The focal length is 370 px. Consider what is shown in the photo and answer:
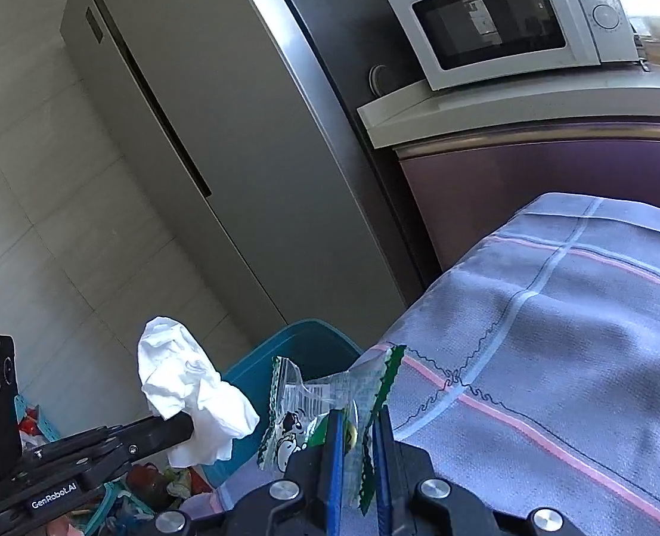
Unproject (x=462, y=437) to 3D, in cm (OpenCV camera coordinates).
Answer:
(6.8, 8.5, 16.3)

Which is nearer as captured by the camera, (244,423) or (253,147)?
(244,423)

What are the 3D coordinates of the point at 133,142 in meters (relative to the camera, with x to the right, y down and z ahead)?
(-0.649, -0.441, 1.050)

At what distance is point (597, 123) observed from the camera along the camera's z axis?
376 mm

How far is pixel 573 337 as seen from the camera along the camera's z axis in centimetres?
17.6

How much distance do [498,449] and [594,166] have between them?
0.462m

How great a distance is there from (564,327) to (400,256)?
54.6cm

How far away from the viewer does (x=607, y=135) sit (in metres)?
0.371

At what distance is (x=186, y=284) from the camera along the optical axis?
1.368m

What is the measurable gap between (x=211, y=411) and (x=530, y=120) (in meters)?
0.526

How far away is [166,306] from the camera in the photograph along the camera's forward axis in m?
1.314

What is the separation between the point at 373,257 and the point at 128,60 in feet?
2.832

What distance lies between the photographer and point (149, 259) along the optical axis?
126.9 centimetres

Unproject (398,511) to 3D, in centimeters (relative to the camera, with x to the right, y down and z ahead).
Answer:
(1.4, 5.1, 6.4)

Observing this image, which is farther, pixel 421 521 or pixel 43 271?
pixel 43 271

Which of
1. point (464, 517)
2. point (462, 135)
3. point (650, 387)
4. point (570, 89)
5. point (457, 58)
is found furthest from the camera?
point (457, 58)

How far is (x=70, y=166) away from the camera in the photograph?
104.6 cm

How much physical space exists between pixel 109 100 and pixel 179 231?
0.561 meters

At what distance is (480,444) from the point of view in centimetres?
15.4

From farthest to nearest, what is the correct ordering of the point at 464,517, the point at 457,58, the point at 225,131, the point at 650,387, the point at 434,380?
the point at 225,131 → the point at 457,58 → the point at 434,380 → the point at 650,387 → the point at 464,517

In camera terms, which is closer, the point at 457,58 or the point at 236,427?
the point at 236,427

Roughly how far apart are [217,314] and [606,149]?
55.53 inches

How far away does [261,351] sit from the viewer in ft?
1.459
